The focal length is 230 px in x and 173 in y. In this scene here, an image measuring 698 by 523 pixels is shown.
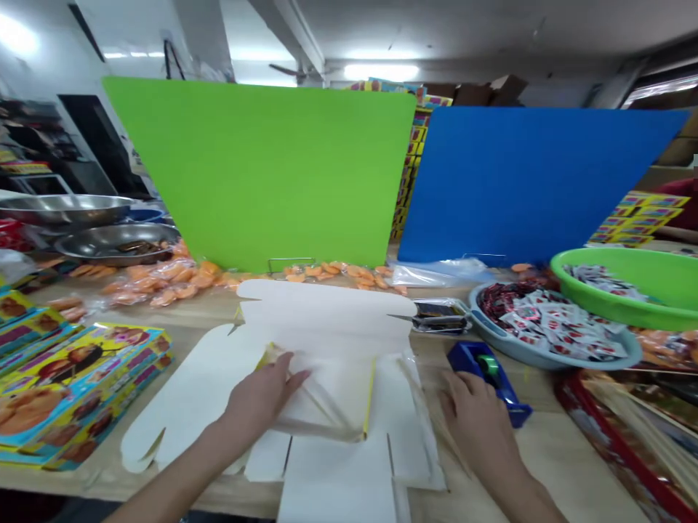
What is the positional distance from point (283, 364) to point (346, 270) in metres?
0.436

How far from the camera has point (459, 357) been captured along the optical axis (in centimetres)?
44.8

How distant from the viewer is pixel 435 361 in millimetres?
476

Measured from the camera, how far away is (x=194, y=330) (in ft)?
1.799

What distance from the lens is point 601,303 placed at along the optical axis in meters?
0.480

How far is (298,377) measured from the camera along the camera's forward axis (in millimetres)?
339

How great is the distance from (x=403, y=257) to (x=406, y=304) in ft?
1.802

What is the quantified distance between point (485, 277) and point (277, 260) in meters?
0.726

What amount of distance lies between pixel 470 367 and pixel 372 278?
15.02 inches

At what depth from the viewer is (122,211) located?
90.2 centimetres

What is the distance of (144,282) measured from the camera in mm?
607

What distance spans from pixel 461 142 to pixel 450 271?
50.9cm

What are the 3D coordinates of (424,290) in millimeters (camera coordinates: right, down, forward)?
(238, 122, 720)

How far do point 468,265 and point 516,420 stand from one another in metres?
0.627

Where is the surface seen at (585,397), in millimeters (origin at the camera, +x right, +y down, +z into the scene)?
(371, 282, 362)

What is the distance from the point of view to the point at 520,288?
61.6 centimetres

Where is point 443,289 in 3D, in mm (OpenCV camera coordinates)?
(310, 122, 751)

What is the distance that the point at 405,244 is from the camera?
80.7cm
